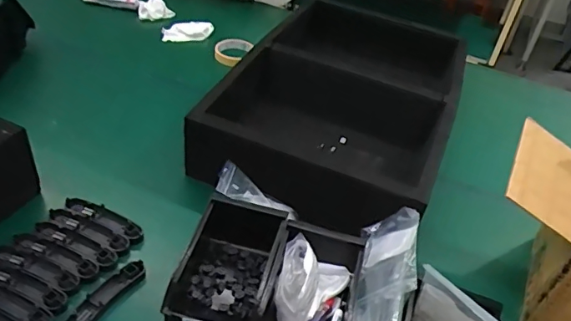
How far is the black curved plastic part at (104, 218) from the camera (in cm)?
67.4
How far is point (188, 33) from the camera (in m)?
1.09
